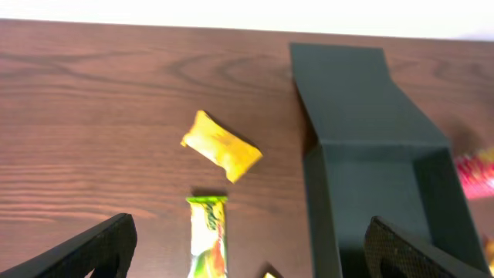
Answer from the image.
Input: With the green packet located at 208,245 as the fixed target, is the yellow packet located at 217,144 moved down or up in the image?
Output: down
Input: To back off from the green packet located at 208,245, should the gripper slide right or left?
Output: right
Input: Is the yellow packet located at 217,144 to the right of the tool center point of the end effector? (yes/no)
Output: no
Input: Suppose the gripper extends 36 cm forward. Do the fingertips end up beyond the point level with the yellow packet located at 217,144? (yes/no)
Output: yes
